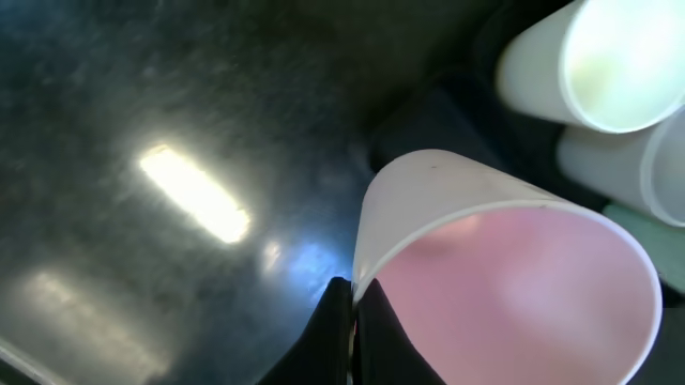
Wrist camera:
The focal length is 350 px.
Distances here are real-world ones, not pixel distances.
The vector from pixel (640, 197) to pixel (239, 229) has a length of 254 millimetres.
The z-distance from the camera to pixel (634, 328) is 99 millimetres.
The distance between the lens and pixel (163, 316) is 261 millimetres.
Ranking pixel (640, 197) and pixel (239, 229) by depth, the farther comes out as pixel (239, 229).
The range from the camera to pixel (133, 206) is 243 millimetres.
